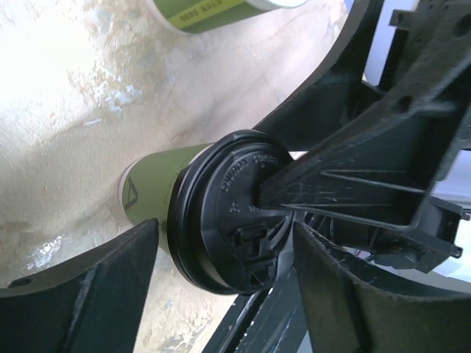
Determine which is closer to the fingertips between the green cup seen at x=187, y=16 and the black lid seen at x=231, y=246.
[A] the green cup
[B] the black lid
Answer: B
